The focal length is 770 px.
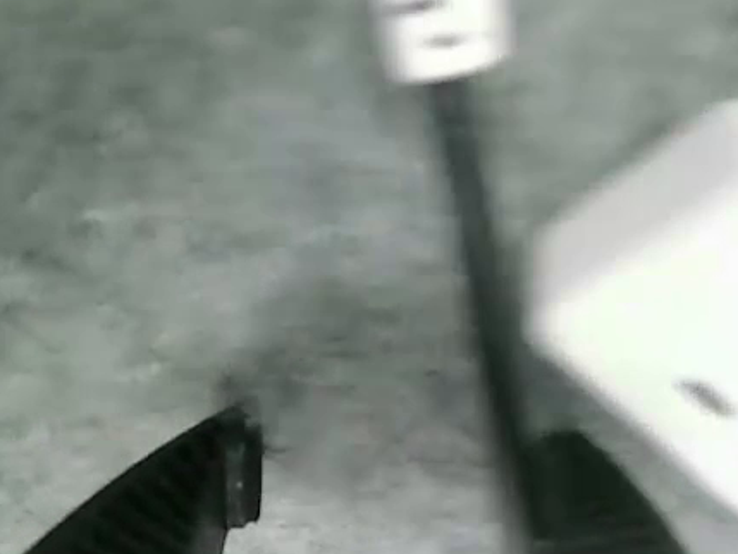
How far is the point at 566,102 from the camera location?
0.271 ft

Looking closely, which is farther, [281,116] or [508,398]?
[508,398]

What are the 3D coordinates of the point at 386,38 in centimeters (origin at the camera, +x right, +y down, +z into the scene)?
(0.2, -2.4, 7.9)

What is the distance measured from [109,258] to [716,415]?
2.84 inches

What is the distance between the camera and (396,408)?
0.109 m

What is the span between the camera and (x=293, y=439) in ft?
0.372

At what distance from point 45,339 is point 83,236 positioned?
0.75 inches

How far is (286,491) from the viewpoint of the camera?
0.120 meters

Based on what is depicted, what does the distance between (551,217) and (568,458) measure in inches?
1.49

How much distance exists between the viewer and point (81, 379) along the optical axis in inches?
4.22

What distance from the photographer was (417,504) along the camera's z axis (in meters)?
0.121

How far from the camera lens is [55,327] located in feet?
0.334

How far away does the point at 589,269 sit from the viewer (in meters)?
0.081

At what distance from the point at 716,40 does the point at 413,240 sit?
0.121 ft

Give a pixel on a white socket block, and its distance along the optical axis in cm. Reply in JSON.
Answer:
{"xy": [709, 322], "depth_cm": 7.8}

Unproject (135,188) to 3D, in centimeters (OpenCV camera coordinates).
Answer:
(-2.7, -1.0, 8.9)

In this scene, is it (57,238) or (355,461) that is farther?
(355,461)

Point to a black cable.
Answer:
(472, 234)
